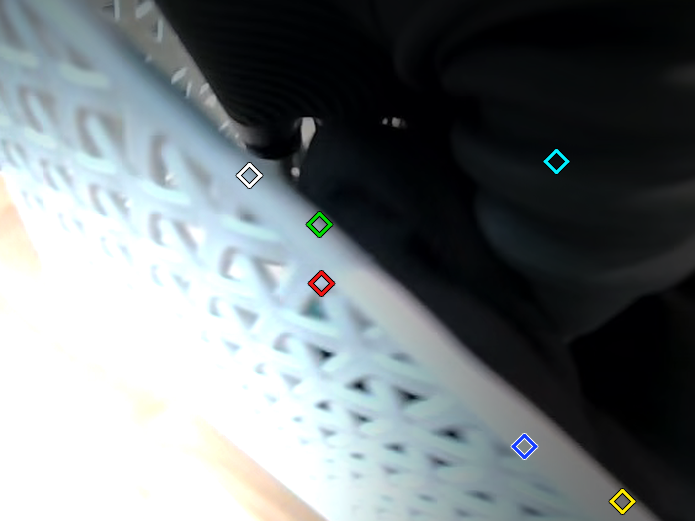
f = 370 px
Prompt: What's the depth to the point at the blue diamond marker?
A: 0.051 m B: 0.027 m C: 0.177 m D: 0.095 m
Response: D

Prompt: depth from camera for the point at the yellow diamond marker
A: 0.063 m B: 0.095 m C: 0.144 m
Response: B

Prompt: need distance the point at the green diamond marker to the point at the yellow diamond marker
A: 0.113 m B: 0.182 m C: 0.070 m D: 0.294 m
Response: A

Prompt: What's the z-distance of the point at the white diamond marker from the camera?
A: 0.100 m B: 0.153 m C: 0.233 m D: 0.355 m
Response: A

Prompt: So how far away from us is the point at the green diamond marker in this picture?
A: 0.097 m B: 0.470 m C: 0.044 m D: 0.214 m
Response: A

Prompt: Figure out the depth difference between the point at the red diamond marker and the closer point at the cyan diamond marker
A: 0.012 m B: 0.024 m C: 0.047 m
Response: C

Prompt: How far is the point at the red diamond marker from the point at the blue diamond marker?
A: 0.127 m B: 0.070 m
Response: B

